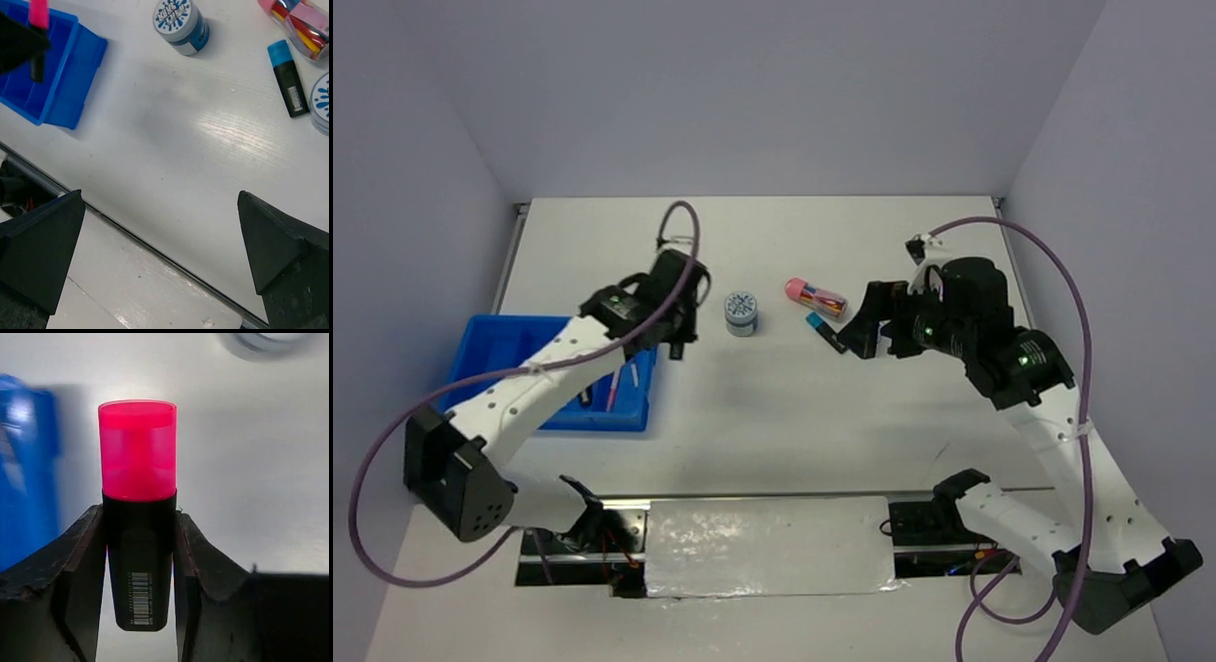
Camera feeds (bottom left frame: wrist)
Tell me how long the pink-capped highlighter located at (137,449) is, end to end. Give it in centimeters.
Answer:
Around 9.1 cm.
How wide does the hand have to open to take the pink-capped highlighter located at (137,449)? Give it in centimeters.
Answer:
Around 2.6 cm.
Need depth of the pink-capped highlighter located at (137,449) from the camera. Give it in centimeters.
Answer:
Around 11.9 cm.
